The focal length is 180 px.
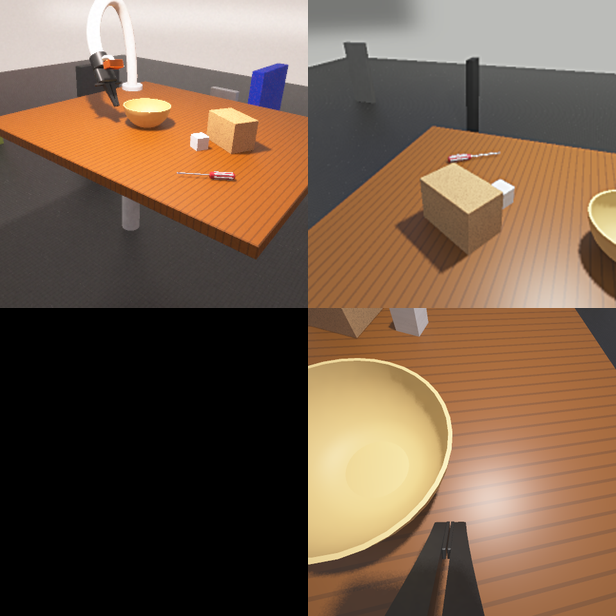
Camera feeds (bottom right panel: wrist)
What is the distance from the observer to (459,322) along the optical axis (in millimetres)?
279

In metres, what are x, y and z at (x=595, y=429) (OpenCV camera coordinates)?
(0.165, -0.041, 0.206)

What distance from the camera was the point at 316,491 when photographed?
159mm

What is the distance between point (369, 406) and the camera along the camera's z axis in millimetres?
182

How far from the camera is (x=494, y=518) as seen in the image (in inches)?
6.50

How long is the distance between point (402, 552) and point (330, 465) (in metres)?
0.107

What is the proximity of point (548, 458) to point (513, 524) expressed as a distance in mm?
84

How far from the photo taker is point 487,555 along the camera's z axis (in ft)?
0.502

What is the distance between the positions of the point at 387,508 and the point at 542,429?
18.6cm

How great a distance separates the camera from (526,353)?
0.254m

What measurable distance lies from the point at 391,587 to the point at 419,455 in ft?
0.372

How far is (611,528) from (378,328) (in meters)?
0.389

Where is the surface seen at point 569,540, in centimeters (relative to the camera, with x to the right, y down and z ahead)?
(10.0, 7.3, 15.8)

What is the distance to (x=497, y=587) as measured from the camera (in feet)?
0.472

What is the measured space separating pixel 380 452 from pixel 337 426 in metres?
0.046

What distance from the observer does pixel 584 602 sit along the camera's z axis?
0.458ft

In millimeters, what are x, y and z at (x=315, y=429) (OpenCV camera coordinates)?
(-133, -30, 170)

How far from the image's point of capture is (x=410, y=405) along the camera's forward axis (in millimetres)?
174
